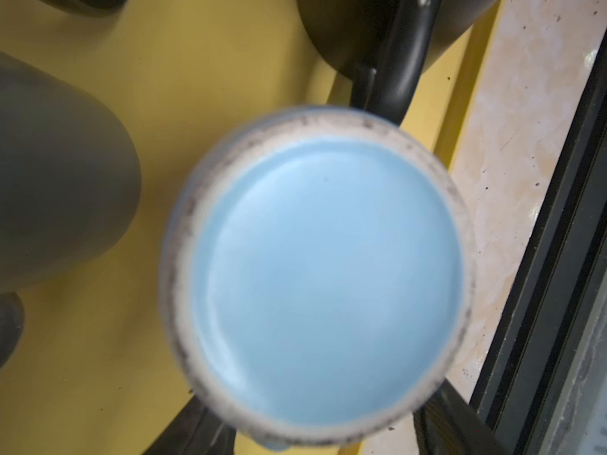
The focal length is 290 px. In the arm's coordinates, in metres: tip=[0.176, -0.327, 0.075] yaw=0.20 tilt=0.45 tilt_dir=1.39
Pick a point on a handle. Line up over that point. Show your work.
Handle: at (1, 332)
Spot straight below the gripper: (302, 307)
Offset right in the image ≈ -0.122 m
Offset up in the image ≈ 0.007 m, after correcting for the viewing angle (in raw pixels, the point is below the landing spot)
Image right, in the arm's axes = (cos(yaw), sin(yaw)) = (cos(0.20), sin(0.20)) = (0.980, 0.199)
Image up, in the arm's axes = (-sin(yaw), cos(yaw)) = (-0.199, 0.980)
Move = offset right × image right + offset up × image up = -0.122 × (0.980, 0.199) + 0.007 × (-0.199, 0.980) = (-0.121, -0.017) m
Target = tip + move = (0.176, -0.327) + (-0.121, -0.017) = (0.055, -0.344) m
Length of the move = √((-0.121)² + (-0.017)²) = 0.122 m
Lined up already (within 0.02 m)? 0.122 ≥ 0.02, so no
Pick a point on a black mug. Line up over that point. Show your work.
Black mug: at (24, 163)
Spot straight below the gripper: (302, 307)
Offset right in the image ≈ -0.078 m
Offset up in the image ≈ 0.065 m
Image right, in the arm's axes = (cos(yaw), sin(yaw)) = (cos(0.20), sin(0.20)) = (0.980, 0.199)
Image up, in the arm's axes = (-sin(yaw), cos(yaw)) = (-0.199, 0.980)
Move = offset right × image right + offset up × image up = -0.078 × (0.980, 0.199) + 0.065 × (-0.199, 0.980) = (-0.089, 0.048) m
Target = tip + move = (0.176, -0.327) + (-0.089, 0.048) = (0.087, -0.279) m
Length of the move = √((-0.089)² + 0.048²) = 0.101 m
Lined up already (within 0.02 m)? 0.101 ≥ 0.02, so no
